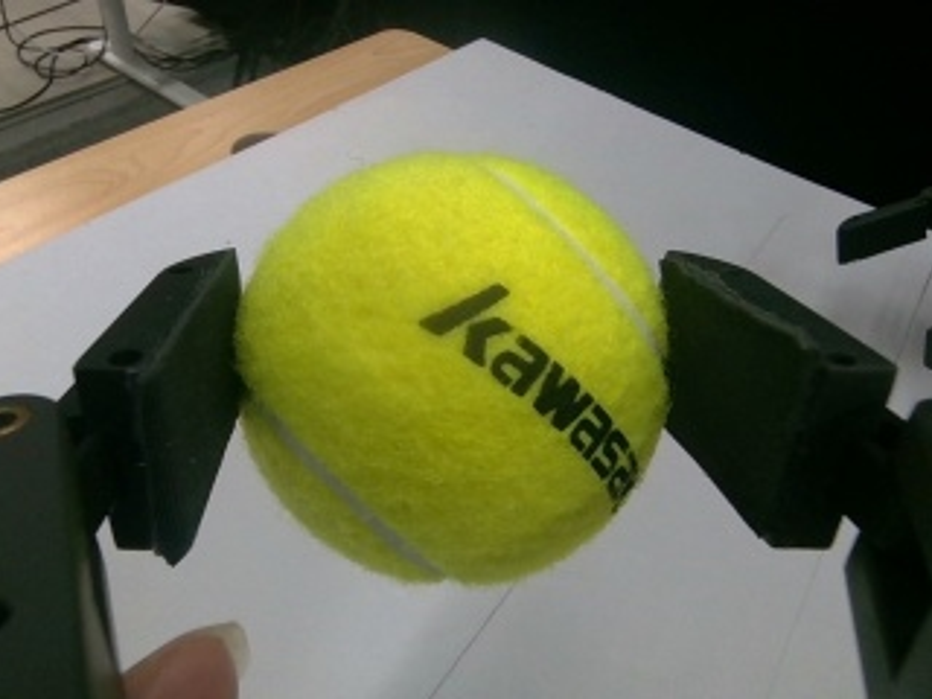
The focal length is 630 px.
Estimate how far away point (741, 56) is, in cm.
97.6
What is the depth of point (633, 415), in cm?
7.5
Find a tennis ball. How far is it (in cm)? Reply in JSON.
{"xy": [452, 316], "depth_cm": 6.7}
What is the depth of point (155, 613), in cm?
22.1
